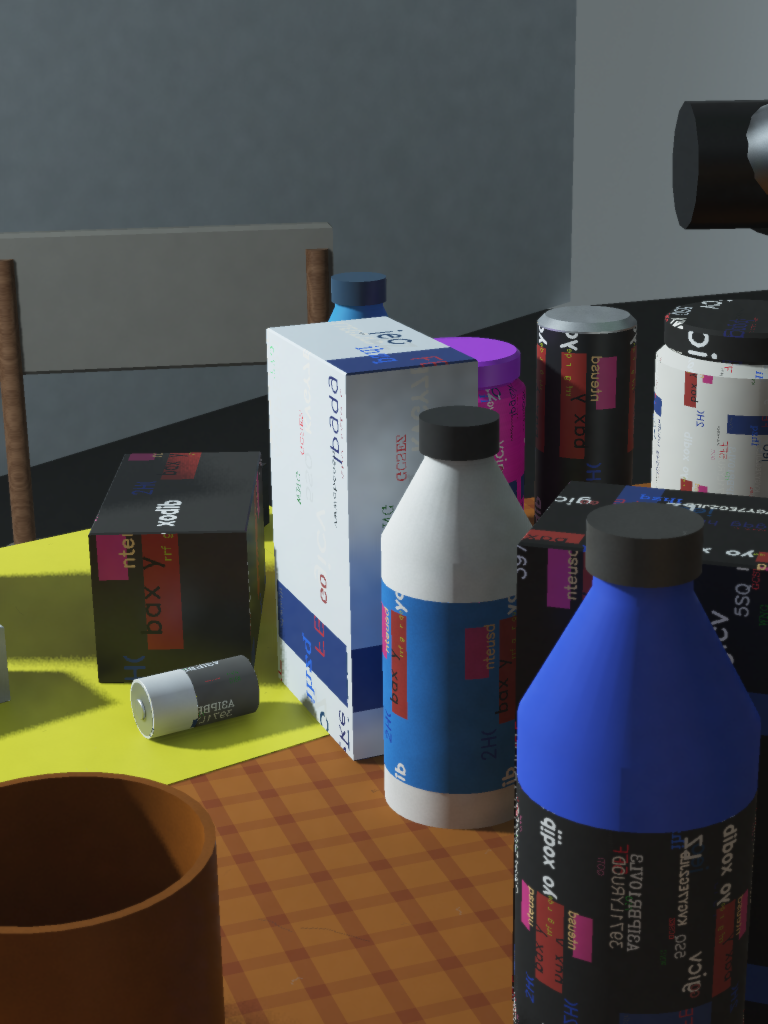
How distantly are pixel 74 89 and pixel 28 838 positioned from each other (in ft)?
12.218

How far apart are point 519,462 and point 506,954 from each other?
377 mm

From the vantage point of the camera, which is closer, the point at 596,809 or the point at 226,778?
the point at 596,809

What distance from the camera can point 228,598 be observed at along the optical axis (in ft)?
2.562

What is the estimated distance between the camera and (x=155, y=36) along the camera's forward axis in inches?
164.67

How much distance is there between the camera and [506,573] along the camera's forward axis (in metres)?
0.632

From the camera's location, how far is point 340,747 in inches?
28.67

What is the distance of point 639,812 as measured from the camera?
0.434 meters

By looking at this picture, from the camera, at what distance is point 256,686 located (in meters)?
0.747

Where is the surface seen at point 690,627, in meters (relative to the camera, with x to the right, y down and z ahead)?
(0.078, 0.029, 0.440)

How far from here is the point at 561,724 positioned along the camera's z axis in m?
0.441

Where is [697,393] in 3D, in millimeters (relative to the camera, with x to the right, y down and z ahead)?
(144, -54, 792)

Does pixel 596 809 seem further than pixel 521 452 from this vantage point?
No

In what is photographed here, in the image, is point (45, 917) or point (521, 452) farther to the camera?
point (521, 452)

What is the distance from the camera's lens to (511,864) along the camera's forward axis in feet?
2.080

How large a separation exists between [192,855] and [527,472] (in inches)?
140.21

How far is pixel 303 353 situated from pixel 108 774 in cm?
25.3
